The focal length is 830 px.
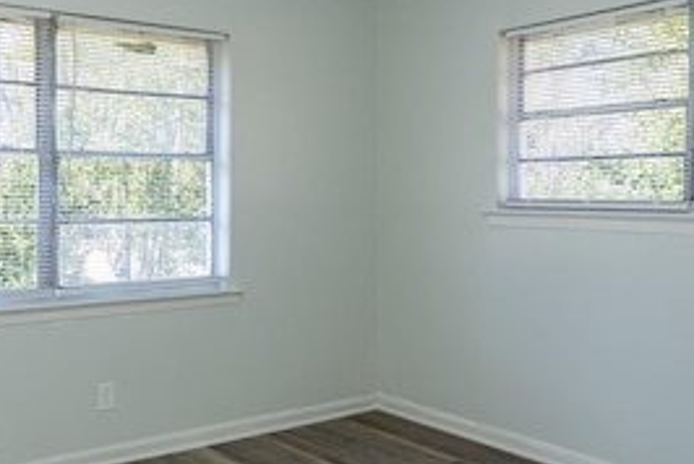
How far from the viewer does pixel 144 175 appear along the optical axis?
401 cm

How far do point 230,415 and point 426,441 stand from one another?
1.02 metres

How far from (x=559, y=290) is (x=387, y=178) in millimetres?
1273

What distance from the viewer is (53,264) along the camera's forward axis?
3.70 metres

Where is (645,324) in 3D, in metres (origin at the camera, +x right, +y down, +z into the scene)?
(1.25, 0.39, 3.72)

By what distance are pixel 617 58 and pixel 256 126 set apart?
1.76 meters

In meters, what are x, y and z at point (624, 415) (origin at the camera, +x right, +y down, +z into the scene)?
(1.19, 0.80, 3.81)

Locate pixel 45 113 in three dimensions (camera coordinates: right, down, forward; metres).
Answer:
(-1.38, -0.54, 3.64)

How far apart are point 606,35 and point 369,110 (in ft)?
4.72

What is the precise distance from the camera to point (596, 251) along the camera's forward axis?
388 cm

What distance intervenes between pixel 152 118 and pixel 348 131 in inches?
48.0

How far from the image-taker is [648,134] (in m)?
3.76

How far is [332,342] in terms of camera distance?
15.7ft

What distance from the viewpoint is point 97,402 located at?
12.5ft

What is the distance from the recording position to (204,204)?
168 inches

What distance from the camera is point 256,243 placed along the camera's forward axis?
439 centimetres

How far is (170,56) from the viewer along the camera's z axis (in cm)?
409

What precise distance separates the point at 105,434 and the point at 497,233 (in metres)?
2.16
